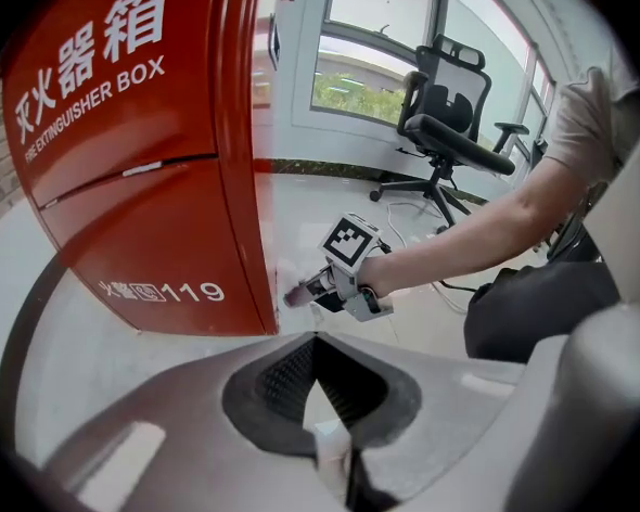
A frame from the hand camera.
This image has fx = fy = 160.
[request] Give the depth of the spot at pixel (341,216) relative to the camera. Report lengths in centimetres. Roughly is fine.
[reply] 24
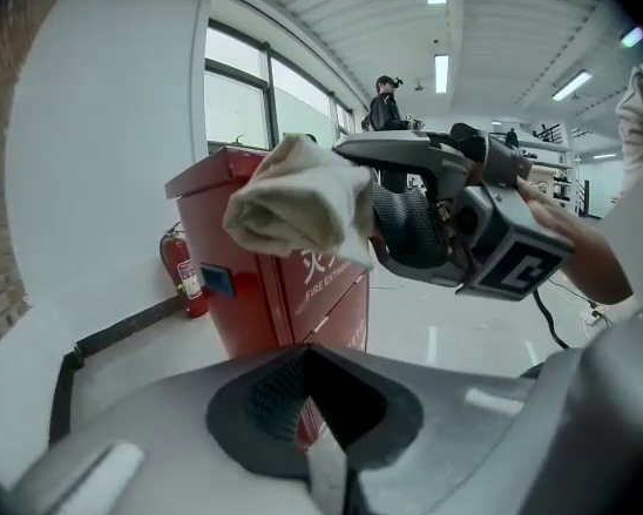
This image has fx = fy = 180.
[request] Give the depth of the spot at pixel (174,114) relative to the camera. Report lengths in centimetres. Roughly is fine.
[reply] 65
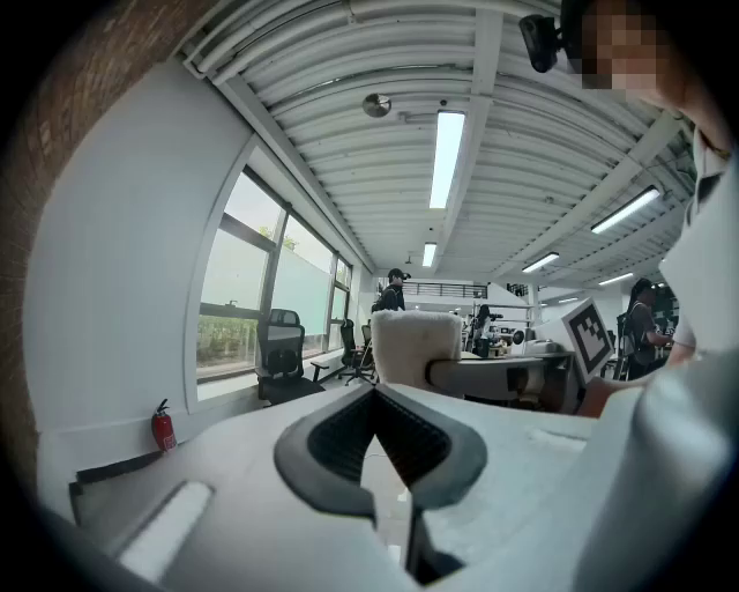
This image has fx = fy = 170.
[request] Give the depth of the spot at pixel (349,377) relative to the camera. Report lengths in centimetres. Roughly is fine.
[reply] 313
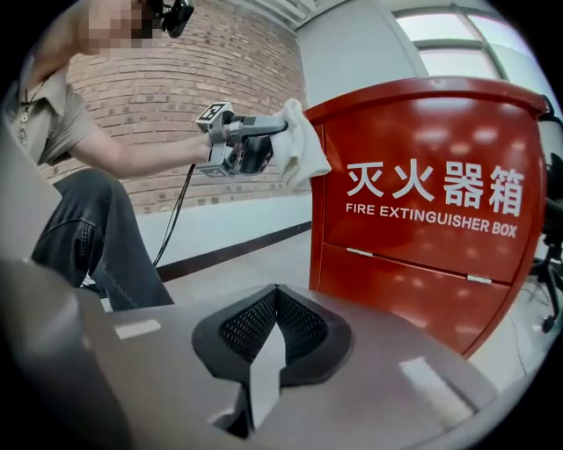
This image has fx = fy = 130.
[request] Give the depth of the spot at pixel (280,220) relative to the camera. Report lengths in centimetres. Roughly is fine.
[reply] 103
